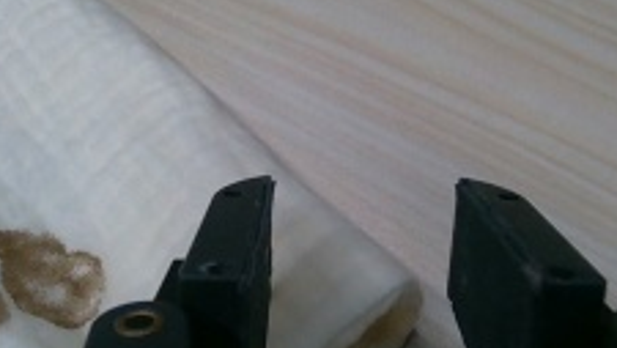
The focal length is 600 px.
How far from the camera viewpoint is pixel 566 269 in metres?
0.069

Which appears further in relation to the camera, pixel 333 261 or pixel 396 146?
pixel 396 146

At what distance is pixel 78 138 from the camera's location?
12.9 centimetres

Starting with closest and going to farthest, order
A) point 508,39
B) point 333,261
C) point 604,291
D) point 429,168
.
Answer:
point 604,291 < point 333,261 < point 429,168 < point 508,39

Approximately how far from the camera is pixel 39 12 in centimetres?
16.3

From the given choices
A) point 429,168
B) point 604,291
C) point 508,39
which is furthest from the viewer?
point 508,39

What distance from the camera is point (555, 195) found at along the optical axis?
138mm

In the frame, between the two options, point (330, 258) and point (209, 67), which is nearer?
point (330, 258)

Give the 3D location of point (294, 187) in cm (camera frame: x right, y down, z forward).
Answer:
(-0.3, 0.3, 11.4)

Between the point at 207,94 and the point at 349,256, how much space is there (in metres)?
0.059

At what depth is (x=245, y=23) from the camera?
175mm

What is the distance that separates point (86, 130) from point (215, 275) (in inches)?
3.01

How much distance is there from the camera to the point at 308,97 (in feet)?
0.520

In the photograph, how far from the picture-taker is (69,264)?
0.103 metres

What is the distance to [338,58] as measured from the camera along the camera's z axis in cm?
16.5

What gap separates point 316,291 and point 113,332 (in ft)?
0.124

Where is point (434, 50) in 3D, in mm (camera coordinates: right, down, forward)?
(35, -34, 164)

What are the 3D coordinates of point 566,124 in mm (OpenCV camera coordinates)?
(64, -12, 148)

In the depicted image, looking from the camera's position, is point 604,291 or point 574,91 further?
point 574,91

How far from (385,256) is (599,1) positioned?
0.118m

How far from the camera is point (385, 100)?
15.6 centimetres

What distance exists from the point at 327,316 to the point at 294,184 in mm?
31

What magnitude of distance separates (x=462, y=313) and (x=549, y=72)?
0.091m
